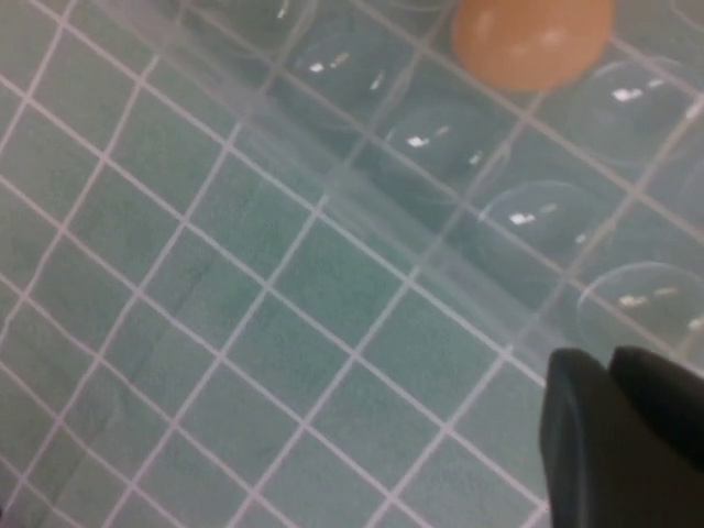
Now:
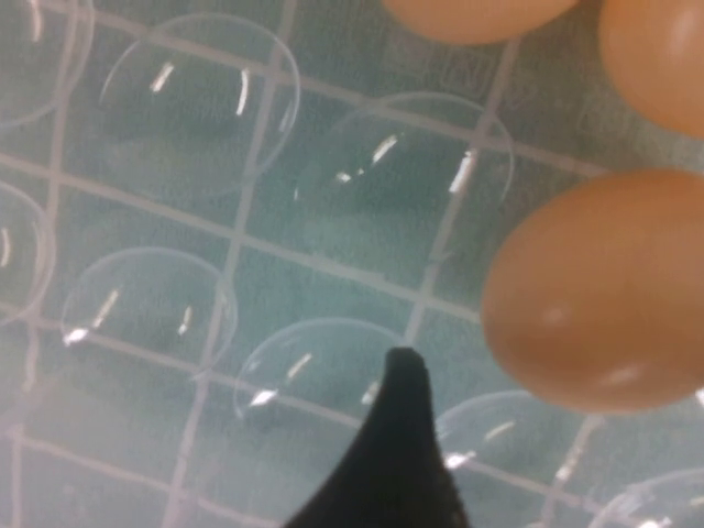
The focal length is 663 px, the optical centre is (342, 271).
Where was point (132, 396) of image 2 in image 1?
[226, 72]
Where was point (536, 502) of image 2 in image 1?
[450, 202]
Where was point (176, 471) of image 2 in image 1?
[233, 133]
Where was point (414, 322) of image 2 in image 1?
[415, 61]
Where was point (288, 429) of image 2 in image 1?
[314, 118]
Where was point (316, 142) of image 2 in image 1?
out of view
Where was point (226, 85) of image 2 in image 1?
out of view
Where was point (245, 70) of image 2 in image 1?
out of view
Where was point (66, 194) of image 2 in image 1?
out of view
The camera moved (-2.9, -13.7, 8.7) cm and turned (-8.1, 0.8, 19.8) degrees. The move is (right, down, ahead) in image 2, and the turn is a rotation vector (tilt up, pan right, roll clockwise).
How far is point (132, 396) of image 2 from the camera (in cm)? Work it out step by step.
Same point in image 1: (226, 72)
Lens distortion: small
Corrected for the turn = (226, 72) rotated by (8.1, -0.8, -19.8) degrees = (130, 23)
Disparity in y = 23 − 396 = -373 px
Pixels from centre = 23 − 271 = -248 px
Depth = (focal length × move down − pixels from centre × move ahead) ÷ disparity = (663 × (-13.7) − (-248) × 8.7) ÷ (-373) = (-9083.1 − (-2157.6)) ÷ (-373) = -6925.5 ÷ (-373) = 18.6 cm
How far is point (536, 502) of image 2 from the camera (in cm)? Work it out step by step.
Same point in image 1: (450, 202)
Lens distortion: small
Corrected for the turn = (450, 202) rotated by (8.1, -0.8, -19.8) degrees = (397, 75)
Disparity in y = 75 − 502 = -427 px
Pixels from centre = 75 − 271 = -196 px
Depth = (focal length × move down − pixels from centre × move ahead) ÷ disparity = (663 × (-13.7) − (-196) × 8.7) ÷ (-427) = (-9083.1 − (-1705.2)) ÷ (-427) = -7377.9 ÷ (-427) = 17.3 cm
